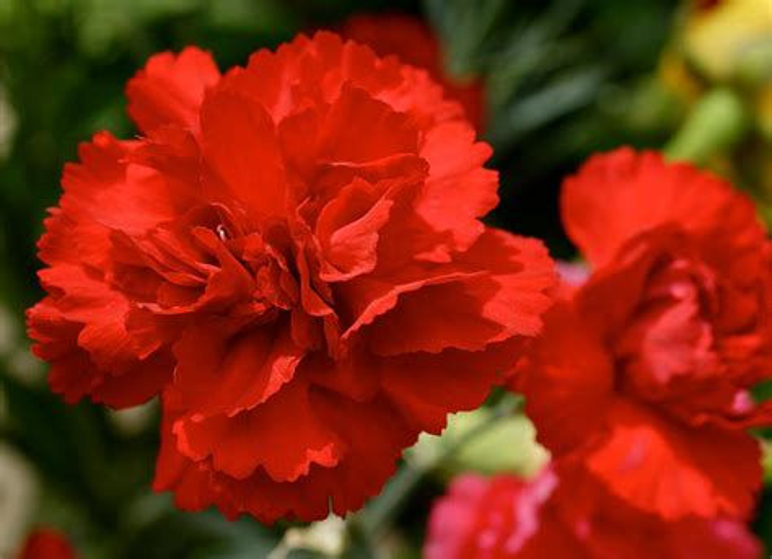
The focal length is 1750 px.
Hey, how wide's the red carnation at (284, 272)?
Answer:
61 mm
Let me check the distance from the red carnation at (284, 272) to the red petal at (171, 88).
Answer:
32 mm
